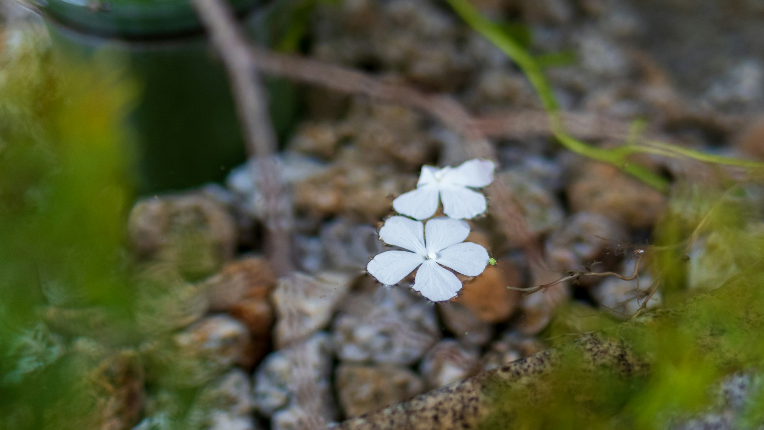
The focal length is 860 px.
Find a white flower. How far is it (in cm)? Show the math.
Position in the image: (428, 256)
Opposite edges: (369, 261), (488, 260)
Span in the image = √((488 − 369)² + (261 − 260)²) = 119 px
Real span ≈ 2.4 cm
Depth = focal length × real span / span in the image = 860 × 2.4 / 119 = 17.3 cm
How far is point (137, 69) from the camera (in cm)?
22.4
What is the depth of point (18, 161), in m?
0.122
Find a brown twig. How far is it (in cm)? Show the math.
Position in the image: (581, 275)
Opposite edges: (507, 288), (638, 268)
Span in the image = √((638 − 507)² + (288 − 268)²) = 133 px
Real span ≈ 2.8 cm
Depth = focal length × real span / span in the image = 860 × 2.8 / 133 = 18.1 cm
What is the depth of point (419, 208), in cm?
17.9
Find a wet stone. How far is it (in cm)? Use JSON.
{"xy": [94, 399], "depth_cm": 15.4}
